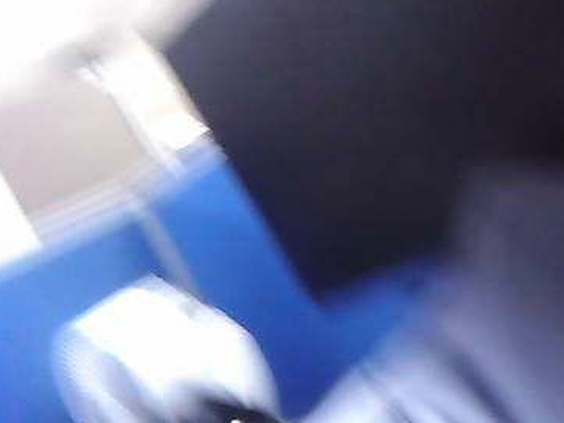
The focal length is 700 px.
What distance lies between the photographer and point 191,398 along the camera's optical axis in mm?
849

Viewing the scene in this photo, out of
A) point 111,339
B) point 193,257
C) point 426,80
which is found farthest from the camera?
point 193,257

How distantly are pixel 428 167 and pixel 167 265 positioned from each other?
0.640 m

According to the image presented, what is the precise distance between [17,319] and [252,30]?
0.536 meters

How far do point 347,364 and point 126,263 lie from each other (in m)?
0.387

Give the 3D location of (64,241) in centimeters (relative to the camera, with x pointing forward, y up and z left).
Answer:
(107.2, -4.5, 32.8)

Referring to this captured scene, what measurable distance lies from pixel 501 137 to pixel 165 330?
1.645ft

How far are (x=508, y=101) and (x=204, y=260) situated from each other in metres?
0.668

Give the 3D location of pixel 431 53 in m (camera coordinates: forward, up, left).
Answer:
(0.618, 0.139, -0.132)

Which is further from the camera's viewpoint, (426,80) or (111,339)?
(111,339)

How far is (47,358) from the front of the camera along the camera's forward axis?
989 mm

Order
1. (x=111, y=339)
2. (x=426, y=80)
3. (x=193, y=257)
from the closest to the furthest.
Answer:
(x=426, y=80) < (x=111, y=339) < (x=193, y=257)

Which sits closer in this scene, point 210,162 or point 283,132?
point 283,132

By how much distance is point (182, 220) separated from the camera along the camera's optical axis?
1.160 meters

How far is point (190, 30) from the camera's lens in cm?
76.9

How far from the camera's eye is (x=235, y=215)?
106.8 centimetres

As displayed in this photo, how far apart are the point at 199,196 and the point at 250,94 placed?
38.7 cm

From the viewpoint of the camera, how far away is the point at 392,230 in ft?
2.295

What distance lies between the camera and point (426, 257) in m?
0.685

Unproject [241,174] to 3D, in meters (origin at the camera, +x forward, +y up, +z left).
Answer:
(0.792, 0.041, 0.045)

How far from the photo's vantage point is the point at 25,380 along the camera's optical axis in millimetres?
959

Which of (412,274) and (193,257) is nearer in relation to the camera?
(412,274)

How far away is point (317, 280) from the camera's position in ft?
2.546
